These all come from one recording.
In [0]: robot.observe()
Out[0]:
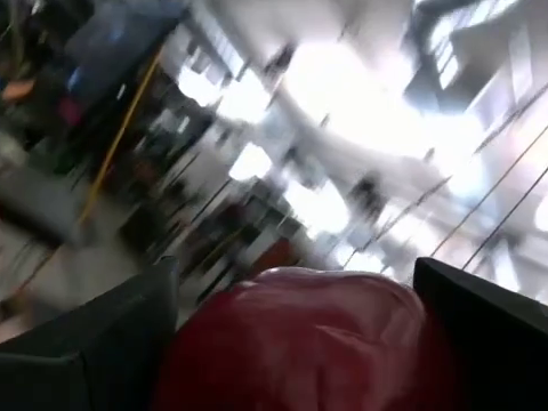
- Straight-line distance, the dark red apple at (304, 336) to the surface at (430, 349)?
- approximately 2.8 centimeters
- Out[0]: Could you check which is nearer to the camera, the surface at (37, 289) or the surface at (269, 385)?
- the surface at (269, 385)
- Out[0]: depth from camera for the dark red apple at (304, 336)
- approximately 6.7 centimeters
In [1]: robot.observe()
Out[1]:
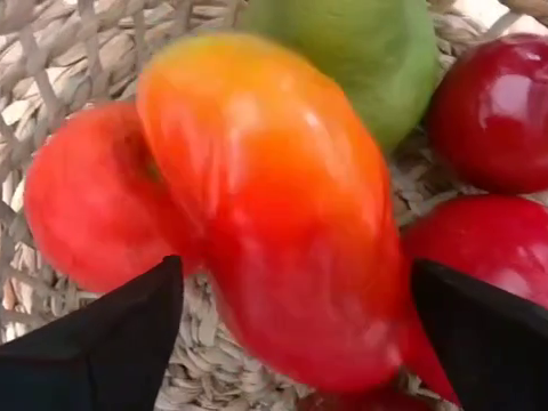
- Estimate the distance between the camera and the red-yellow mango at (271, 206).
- approximately 9.2 centimeters
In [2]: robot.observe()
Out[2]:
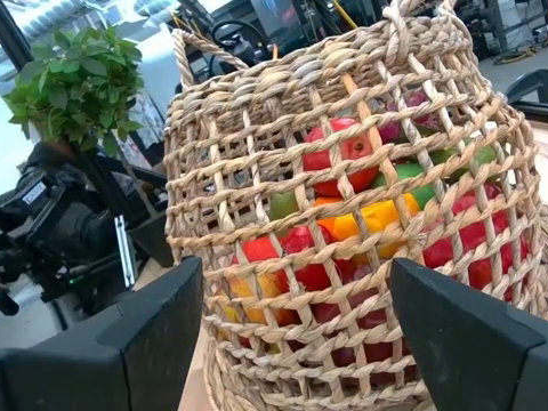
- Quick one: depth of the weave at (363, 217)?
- approximately 21.2 centimeters
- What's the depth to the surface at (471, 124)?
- approximately 22.7 centimeters
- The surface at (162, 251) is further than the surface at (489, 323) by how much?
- approximately 60.4 centimeters
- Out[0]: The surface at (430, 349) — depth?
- approximately 7.5 centimeters
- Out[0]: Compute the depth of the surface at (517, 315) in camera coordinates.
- approximately 7.1 centimeters
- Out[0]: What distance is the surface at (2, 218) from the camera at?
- approximately 69.8 centimeters
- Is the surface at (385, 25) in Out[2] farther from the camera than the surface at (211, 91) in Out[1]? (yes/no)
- yes
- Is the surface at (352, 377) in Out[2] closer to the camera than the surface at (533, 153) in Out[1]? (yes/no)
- no
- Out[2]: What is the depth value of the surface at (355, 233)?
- approximately 21.8 centimeters
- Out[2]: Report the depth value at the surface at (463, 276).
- approximately 21.6 centimeters
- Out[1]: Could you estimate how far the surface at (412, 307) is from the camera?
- approximately 10.8 centimeters
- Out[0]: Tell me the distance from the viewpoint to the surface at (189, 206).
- approximately 499.6 centimeters
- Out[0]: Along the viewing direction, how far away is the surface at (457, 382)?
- approximately 7.8 centimeters
